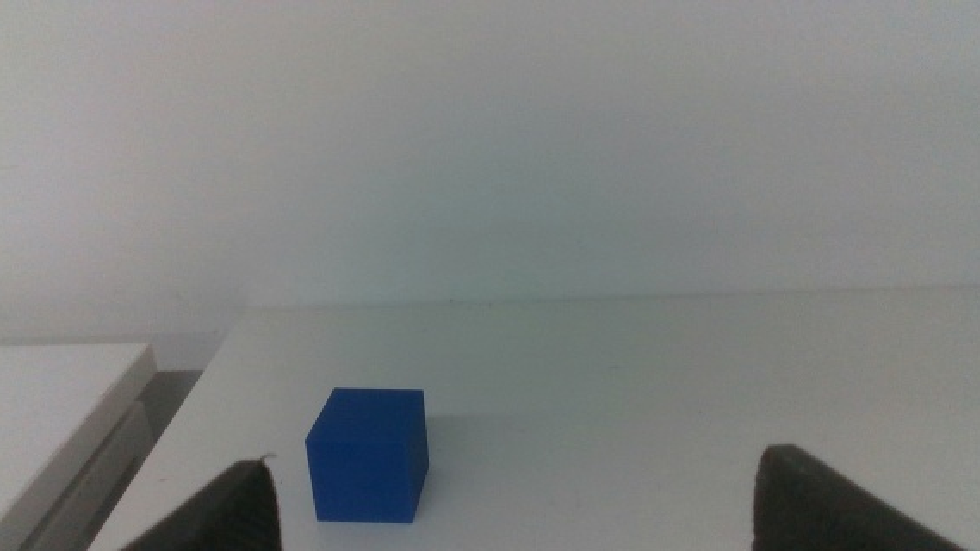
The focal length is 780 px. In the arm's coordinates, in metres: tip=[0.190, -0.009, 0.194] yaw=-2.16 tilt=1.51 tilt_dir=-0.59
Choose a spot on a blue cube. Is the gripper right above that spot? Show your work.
Blue cube: at (367, 451)
Going straight down, the gripper lands: below the image
Gap right in the image ≈ -0.067 m
Gap up in the image ≈ 0.222 m
Image right, in the arm's axes = (cos(yaw), sin(yaw)) = (cos(-2.16), sin(-2.16)) = (-0.556, -0.831)
Image up, in the arm's axes = (-sin(yaw), cos(yaw)) = (0.831, -0.556)
Move = gap right × image right + gap up × image up = -0.067 × (-0.556, -0.831) + 0.222 × (0.831, -0.556) = (0.222, -0.068) m
New position = tip + move = (0.190, -0.009) + (0.222, -0.068) = (0.412, -0.077) m
Length of the move = √(0.222² + (-0.068)²) = 0.232 m
Lined up (within 0.02 m)? 0.232 ≥ 0.02, so no
